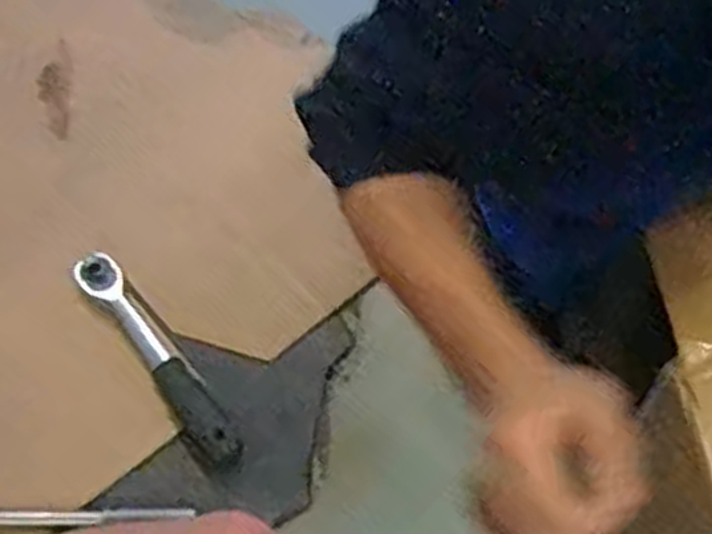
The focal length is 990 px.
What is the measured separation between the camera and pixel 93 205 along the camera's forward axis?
1.023 m

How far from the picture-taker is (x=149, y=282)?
1031mm

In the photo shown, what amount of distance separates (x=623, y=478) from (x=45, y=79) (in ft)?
2.665

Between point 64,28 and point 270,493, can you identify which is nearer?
point 270,493

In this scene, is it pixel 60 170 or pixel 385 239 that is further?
pixel 60 170

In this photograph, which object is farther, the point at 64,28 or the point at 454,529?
the point at 64,28

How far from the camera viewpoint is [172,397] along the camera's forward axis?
0.876m

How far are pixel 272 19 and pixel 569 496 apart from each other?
79.6cm

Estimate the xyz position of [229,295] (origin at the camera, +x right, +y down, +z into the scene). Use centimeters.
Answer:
(-13.3, 3.0, 104.5)

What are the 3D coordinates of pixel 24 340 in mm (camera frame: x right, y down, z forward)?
(-337, 75, 1018)

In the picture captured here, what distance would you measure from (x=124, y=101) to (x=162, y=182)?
9.7 centimetres

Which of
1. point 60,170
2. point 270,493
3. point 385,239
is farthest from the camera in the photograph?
point 60,170

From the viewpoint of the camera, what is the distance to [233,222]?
1.048 m

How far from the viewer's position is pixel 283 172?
1.058 metres

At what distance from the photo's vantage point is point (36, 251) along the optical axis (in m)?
0.995

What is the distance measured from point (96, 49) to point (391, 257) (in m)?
0.582

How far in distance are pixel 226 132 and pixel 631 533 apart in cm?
57.6

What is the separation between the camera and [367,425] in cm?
88.5

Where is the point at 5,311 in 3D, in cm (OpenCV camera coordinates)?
(-35.0, 4.4, 100.2)

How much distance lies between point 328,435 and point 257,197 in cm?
29.4

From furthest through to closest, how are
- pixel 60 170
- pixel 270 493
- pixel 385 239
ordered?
pixel 60 170 → pixel 270 493 → pixel 385 239

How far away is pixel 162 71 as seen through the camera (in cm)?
108.5

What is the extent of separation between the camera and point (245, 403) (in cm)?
88.6
